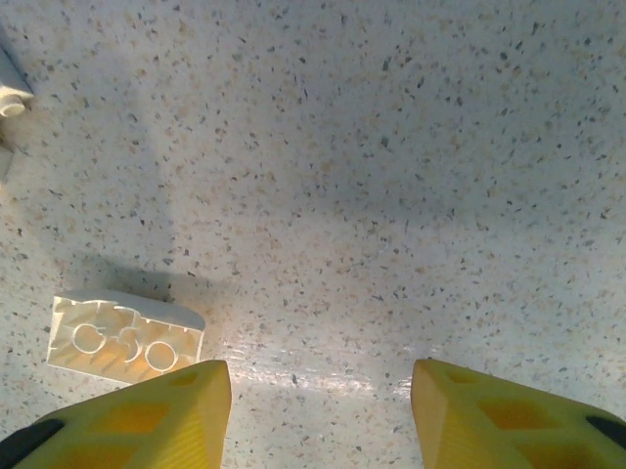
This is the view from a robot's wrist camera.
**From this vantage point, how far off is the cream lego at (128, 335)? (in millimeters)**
It's about 159 millimeters away.

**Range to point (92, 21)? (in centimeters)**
Its depth is about 16.2 centimeters.

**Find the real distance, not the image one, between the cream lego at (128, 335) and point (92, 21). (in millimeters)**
134 millimeters

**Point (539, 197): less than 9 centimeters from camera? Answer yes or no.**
No

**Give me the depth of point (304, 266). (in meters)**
I'd estimate 0.172 meters.

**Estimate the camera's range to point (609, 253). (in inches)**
Depth: 6.5 inches.

